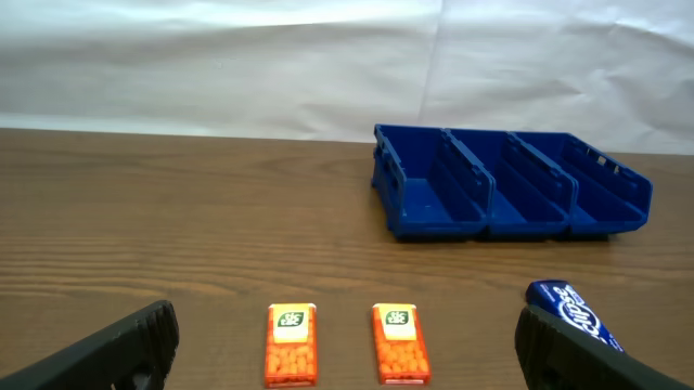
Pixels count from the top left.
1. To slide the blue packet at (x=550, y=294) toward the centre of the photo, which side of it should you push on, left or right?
right
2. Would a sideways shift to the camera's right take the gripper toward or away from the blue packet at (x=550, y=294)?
toward
